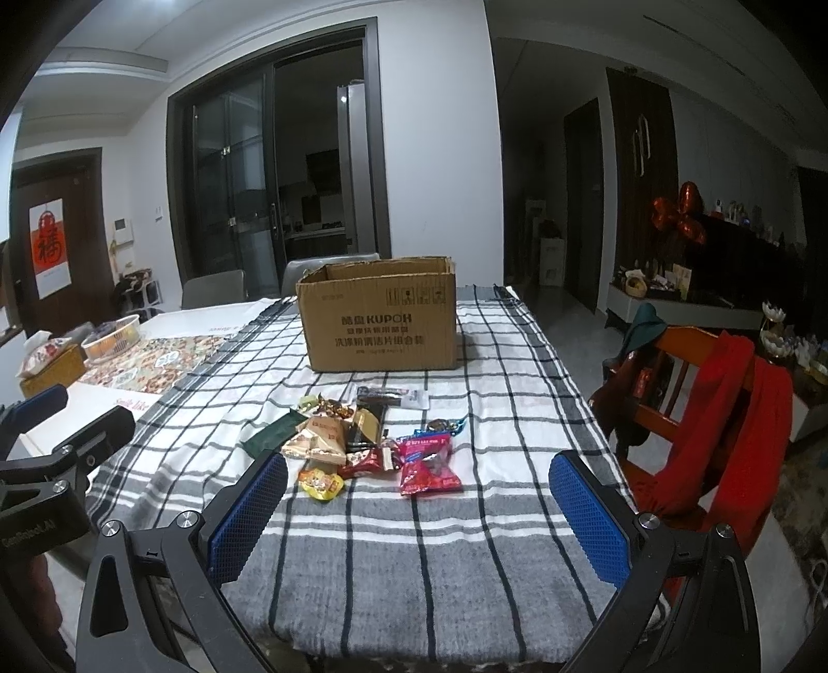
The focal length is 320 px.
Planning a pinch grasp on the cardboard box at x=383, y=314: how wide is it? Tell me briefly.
About 0.228 metres.
